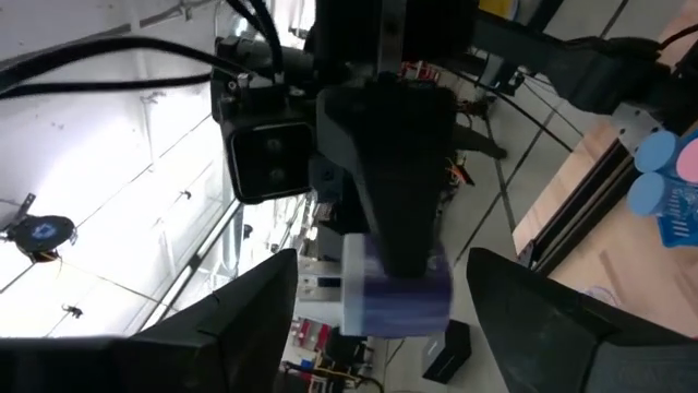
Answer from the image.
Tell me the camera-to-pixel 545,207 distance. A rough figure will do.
About 68 cm.
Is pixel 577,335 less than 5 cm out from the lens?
No.
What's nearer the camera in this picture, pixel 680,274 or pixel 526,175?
Pixel 680,274.
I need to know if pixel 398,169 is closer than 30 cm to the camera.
Yes.
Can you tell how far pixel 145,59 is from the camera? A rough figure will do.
About 292 cm.
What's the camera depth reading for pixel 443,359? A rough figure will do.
About 282 cm.
